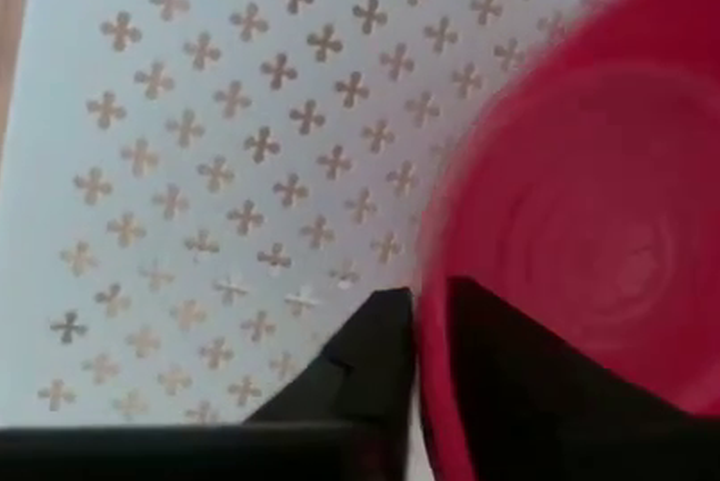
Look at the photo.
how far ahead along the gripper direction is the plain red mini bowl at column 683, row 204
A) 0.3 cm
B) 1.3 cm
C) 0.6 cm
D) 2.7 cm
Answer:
D)
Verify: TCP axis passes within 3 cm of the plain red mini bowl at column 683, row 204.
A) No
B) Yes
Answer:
A)
